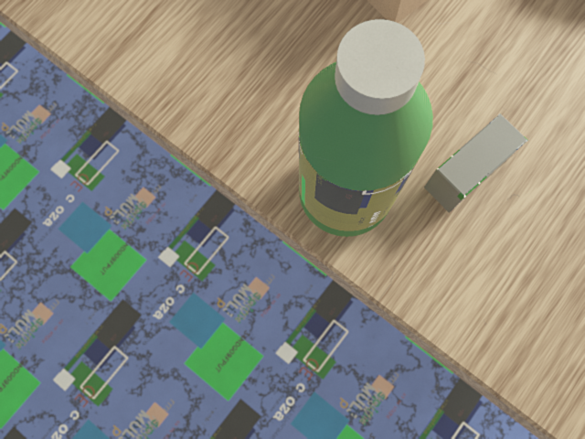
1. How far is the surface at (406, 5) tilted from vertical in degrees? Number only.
0
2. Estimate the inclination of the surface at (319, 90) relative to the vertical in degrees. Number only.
27
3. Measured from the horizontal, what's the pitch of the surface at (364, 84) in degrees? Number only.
0
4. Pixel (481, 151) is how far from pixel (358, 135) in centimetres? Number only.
12
